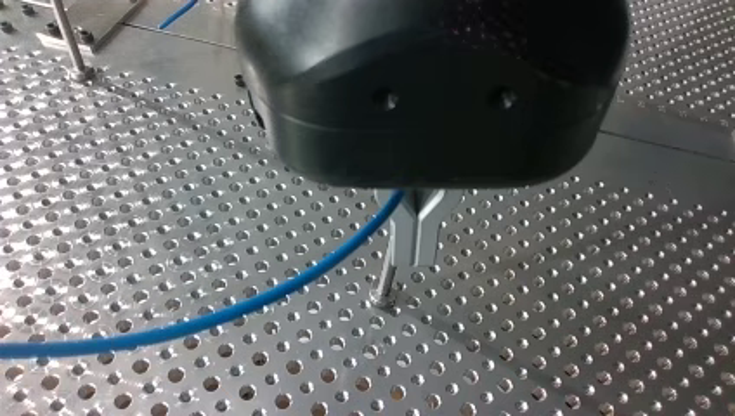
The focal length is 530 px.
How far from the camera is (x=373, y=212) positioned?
379mm

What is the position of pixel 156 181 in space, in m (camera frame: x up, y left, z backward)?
(0.027, 0.152, -0.373)

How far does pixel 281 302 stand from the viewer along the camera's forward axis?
0.33 meters

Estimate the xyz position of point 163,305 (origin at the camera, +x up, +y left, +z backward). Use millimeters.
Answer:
(-51, 123, -313)

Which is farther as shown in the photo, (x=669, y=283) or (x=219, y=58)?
(x=219, y=58)

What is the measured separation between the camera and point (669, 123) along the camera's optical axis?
1.609 feet

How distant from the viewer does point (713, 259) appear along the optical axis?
389mm

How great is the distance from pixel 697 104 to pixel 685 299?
0.25 metres

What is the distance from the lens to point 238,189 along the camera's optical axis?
381 mm

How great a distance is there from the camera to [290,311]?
0.32 meters

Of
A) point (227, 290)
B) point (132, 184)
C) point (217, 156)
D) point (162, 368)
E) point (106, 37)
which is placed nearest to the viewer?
point (162, 368)

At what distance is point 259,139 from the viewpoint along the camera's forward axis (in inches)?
16.19

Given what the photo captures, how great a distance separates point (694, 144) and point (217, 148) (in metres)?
0.41

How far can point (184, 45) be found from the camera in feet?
1.56

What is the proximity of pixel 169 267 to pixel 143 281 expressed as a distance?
0.66 inches

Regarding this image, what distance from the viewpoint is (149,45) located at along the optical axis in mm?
470

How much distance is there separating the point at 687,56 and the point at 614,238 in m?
0.31

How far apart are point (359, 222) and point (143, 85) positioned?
221 millimetres

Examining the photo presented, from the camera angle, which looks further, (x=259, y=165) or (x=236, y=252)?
(x=259, y=165)

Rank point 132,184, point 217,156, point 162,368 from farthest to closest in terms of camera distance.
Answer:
point 217,156 > point 132,184 > point 162,368

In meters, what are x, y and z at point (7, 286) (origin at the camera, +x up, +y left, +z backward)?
(-0.039, 0.213, -0.308)

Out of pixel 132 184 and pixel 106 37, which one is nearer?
pixel 132 184

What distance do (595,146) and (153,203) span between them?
14.13 inches
